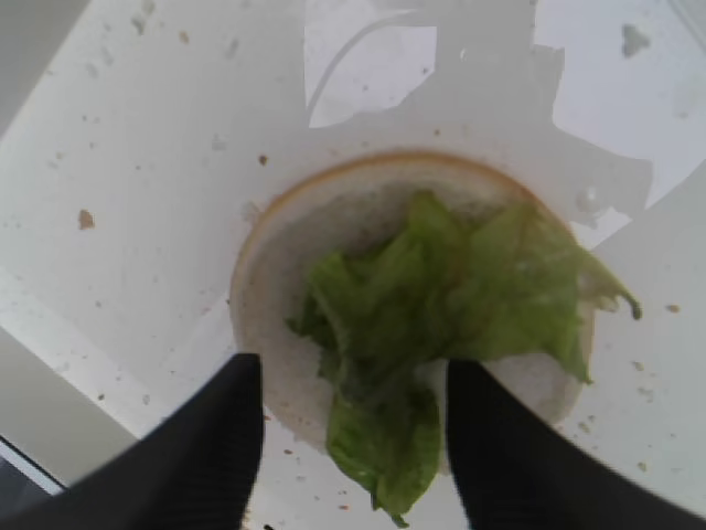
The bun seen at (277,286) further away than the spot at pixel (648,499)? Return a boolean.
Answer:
true
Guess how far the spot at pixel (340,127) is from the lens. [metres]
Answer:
0.135
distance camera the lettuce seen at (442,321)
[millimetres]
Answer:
112
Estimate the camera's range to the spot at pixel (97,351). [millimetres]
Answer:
185
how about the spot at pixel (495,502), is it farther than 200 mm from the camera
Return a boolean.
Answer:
false
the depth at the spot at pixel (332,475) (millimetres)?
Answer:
189
